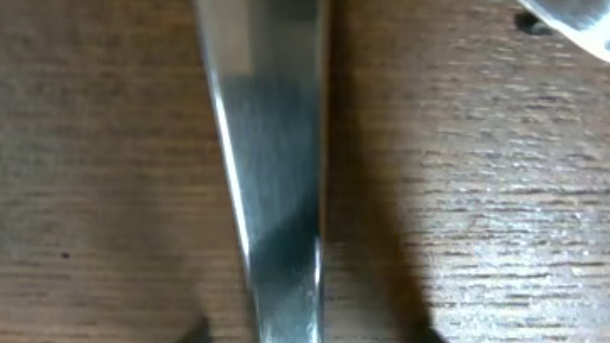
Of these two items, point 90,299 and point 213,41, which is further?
point 90,299

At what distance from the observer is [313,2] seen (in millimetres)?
68

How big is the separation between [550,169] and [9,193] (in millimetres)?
81

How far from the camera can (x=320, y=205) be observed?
0.083 m

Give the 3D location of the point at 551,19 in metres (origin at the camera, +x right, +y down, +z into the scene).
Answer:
(0.031, -0.019, 0.068)

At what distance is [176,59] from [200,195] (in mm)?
21

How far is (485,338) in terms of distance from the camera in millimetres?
96

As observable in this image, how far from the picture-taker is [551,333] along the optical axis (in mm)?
96

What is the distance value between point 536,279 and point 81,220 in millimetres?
73

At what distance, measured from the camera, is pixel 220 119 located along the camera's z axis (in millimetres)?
76

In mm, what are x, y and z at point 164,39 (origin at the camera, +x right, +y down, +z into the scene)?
(-18, -17, 71)

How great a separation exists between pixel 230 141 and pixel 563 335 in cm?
6.7

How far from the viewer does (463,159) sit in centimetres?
7.9

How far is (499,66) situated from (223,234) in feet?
0.155

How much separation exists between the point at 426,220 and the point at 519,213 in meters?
0.014

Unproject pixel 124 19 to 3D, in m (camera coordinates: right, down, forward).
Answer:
(-0.023, -0.020, 0.070)

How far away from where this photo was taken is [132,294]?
0.092m

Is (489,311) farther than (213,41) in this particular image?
Yes

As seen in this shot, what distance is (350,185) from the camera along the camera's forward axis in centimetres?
8.2

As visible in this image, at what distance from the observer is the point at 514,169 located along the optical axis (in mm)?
80
